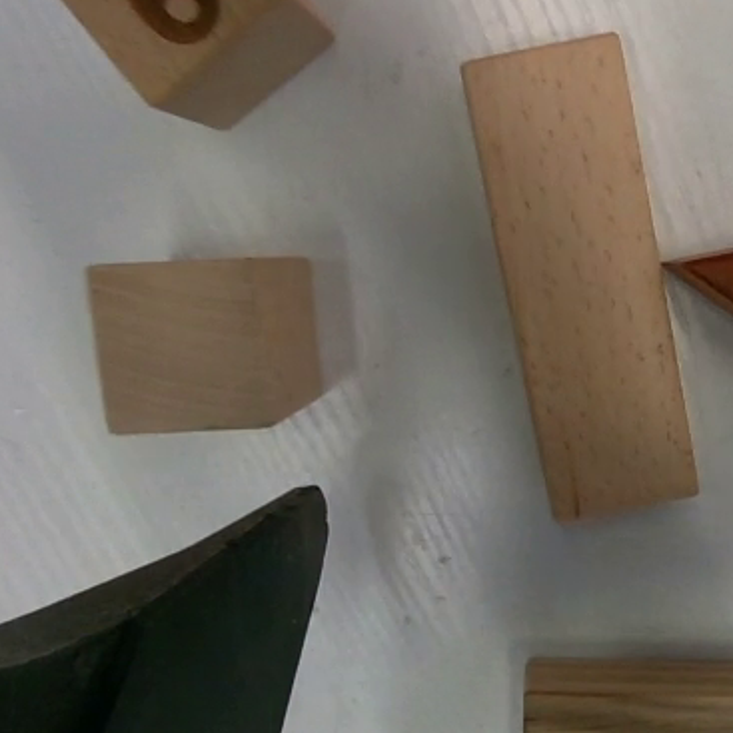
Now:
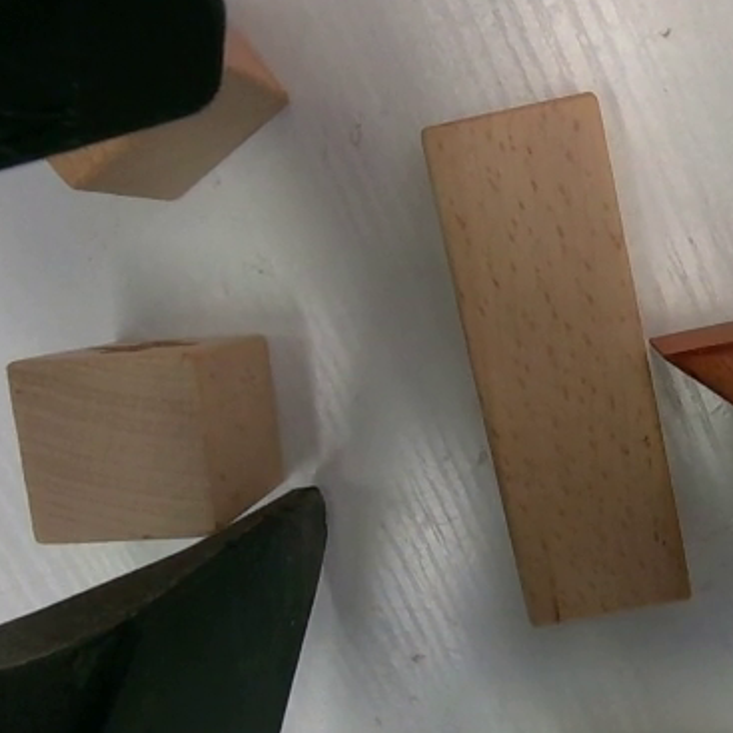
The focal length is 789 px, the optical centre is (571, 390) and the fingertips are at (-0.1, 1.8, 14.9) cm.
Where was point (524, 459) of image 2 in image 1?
[549, 365]
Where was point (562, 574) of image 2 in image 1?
[582, 471]
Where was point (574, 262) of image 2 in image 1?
[597, 185]
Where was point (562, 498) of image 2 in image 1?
[583, 401]
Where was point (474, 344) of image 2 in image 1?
[506, 258]
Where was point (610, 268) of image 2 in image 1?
[629, 191]
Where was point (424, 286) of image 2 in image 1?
[455, 212]
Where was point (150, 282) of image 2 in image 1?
[207, 205]
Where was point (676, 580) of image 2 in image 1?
[685, 477]
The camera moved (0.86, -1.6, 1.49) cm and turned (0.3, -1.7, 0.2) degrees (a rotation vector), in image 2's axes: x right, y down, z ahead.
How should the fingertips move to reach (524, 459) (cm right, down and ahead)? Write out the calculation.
Same point in image 1: (549, 365)
Lens distortion: small
With the camera's turn undone = (549, 365) rotated by (-0.3, 1.7, -0.2) degrees = (572, 369)
Shift in y = 369 - 459 = -90 px
Pixels from centre = 369 - 390 = -21 px
Depth = (focal length · move down - pixels from centre · move ahead) / shift = (789 · (-1.6) - (-21) · 1.49) / (-90) = (-1262.4 - (-31.29)) / (-90) = -1231.11 / (-90) = 13.7 cm
Right of the camera = (x - centre x) · depth / focal length = (524 - 571) · 13.7 / 789 = -0.8 cm
Down from the camera = (y - centre y) · depth / focal length = (459 - 390) · 13.7 / 789 = 1.2 cm
Offset = (right, down, depth) - fingertips = (-0.8, 1.2, 13.7) - (-0.1, 1.8, 14.9) = (-0.7, -0.6, -1.2) cm
Between the fingers? maybe
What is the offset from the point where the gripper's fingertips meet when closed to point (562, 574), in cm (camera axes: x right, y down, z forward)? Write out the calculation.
Same point in image 1: (582, 471)
Lens distortion: small
With the camera's turn undone = (582, 471) rotated by (-0.3, 1.7, -0.2) degrees = (606, 475)
Shift in y = 475 - 574 = -99 px
Pixels from centre = 475 - 390 = 85 px
Depth = (focal length · move down - pixels from centre · move ahead) / shift = (789 · (-1.6) - 85 · 1.49) / (-99) = (-1262.4 - 126.65) / (-99) = -1389.05 / (-99) = 14.0 cm
Right of the camera = (x - centre x) · depth / focal length = (562 - 571) · 14.0 / 789 = -0.2 cm
Down from the camera = (y - centre y) · depth / focal length = (574 - 390) · 14.0 / 789 = 3.3 cm
Offset = (right, down, depth) - fingertips = (-0.2, 3.3, 14.0) - (-0.1, 1.8, 14.9) = (-0.1, 1.5, -0.9) cm
Between the fingers? yes
